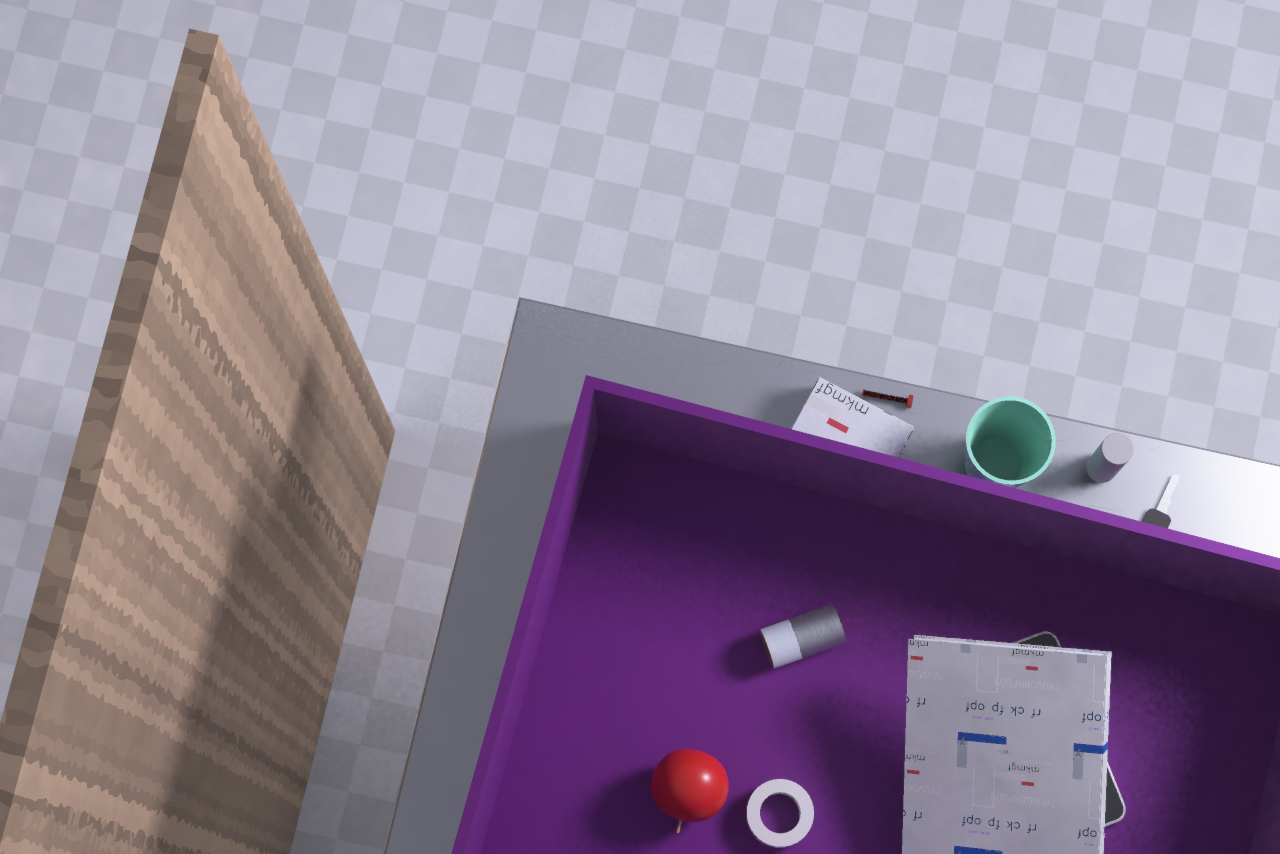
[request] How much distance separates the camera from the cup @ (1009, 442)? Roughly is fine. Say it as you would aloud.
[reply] Two hundred twenty-nine centimetres
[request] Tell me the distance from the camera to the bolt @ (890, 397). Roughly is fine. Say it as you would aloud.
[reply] Two hundred twenty-nine centimetres
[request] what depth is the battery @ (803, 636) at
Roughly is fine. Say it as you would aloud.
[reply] Two hundred twenty-two centimetres
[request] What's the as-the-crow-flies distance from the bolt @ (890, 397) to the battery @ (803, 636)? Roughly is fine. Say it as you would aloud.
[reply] Twenty-one centimetres
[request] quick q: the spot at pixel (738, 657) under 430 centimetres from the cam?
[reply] Yes
